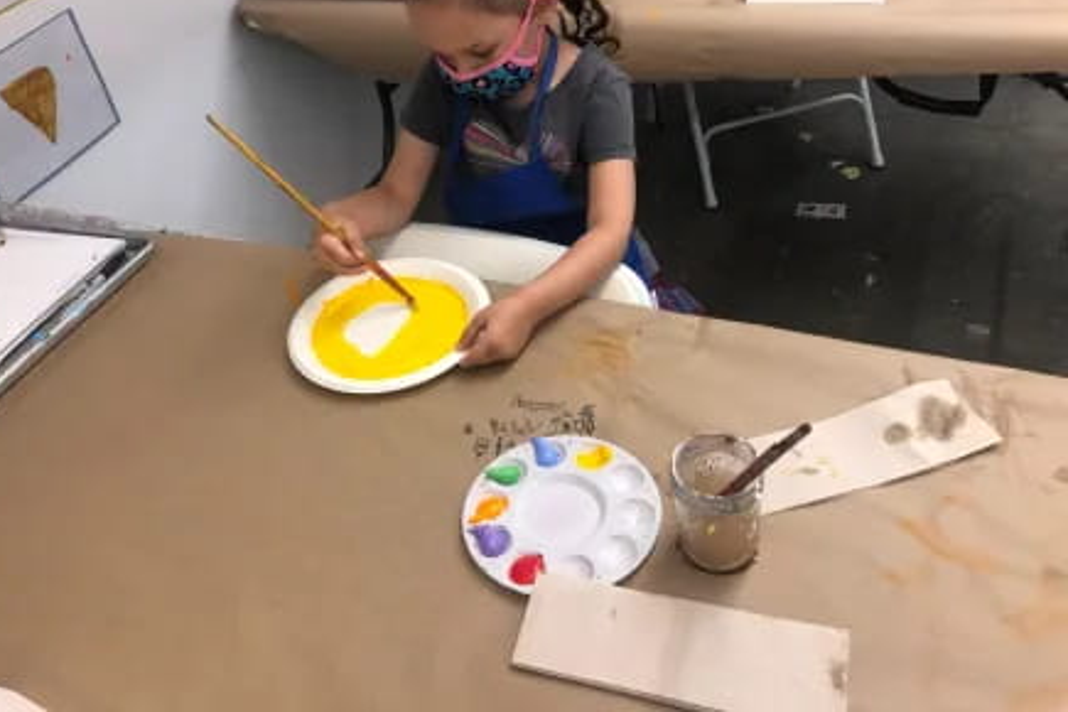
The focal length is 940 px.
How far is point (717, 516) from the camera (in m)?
0.643
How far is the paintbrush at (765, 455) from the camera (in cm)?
62.4
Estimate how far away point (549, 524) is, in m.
0.698
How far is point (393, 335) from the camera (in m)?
0.925
